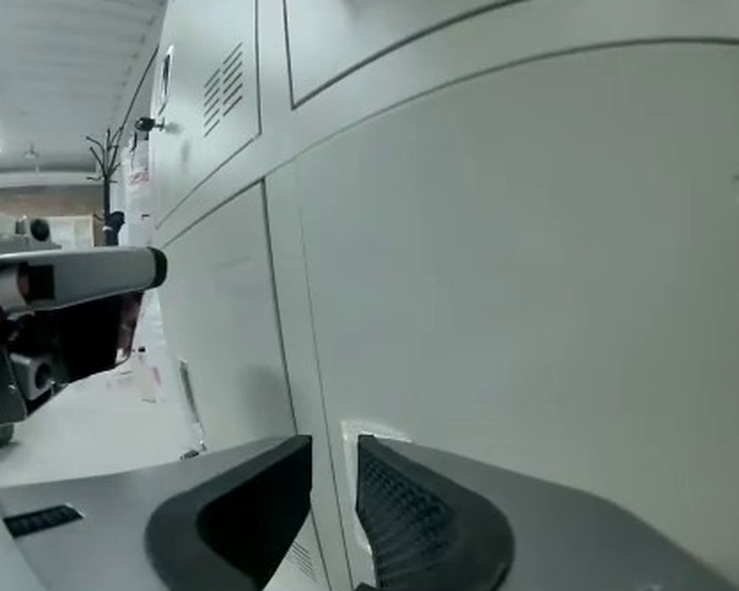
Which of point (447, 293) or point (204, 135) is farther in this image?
point (204, 135)

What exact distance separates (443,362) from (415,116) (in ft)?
0.338

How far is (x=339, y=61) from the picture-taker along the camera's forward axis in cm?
11.5

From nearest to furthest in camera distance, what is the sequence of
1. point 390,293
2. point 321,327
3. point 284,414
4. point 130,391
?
1. point 390,293
2. point 321,327
3. point 284,414
4. point 130,391

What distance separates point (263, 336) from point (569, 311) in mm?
170

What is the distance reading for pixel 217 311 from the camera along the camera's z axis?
21.2 centimetres

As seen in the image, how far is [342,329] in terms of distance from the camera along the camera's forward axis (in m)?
0.134

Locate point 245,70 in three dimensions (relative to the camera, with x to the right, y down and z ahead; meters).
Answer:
(-0.086, -0.167, 0.152)

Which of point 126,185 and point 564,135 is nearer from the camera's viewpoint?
point 564,135

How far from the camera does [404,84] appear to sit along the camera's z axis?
0.333 feet

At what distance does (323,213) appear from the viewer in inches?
5.21

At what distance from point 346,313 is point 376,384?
0.038m

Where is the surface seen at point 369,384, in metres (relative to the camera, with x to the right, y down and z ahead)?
(0.000, 0.044, 0.129)

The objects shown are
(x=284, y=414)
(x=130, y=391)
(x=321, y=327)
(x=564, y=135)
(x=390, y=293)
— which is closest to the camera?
(x=564, y=135)

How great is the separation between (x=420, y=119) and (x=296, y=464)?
0.141m

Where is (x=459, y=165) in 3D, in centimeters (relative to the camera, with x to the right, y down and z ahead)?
(3.4, -4.8, 9.5)

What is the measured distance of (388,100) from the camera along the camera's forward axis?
4.20 inches

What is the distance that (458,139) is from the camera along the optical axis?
3.67 inches

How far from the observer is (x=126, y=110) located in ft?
6.412

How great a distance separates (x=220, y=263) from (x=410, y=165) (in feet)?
0.549

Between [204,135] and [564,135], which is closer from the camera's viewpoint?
[564,135]

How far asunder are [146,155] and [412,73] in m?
1.662

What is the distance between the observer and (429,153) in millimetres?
100
